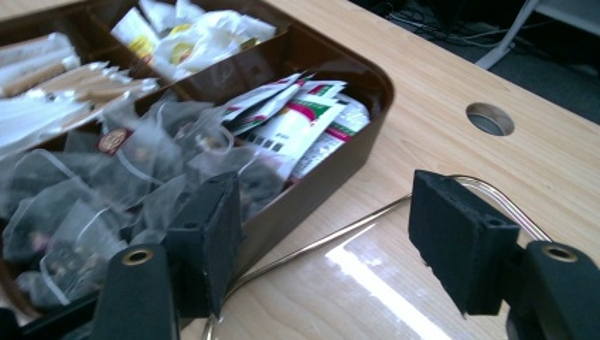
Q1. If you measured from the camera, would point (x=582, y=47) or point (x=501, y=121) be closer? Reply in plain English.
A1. That's point (x=501, y=121).

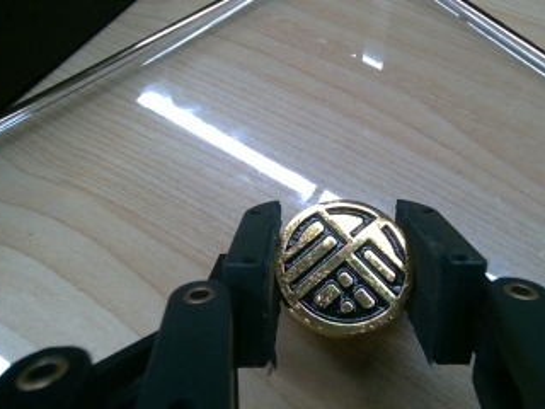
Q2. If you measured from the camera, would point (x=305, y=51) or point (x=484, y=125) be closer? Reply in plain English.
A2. That's point (x=484, y=125).

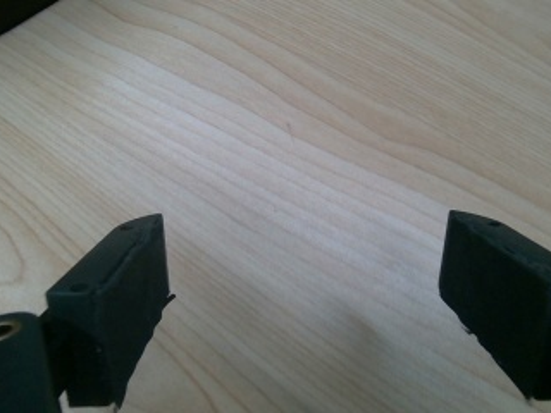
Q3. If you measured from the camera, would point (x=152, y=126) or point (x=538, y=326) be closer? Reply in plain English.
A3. That's point (x=538, y=326).

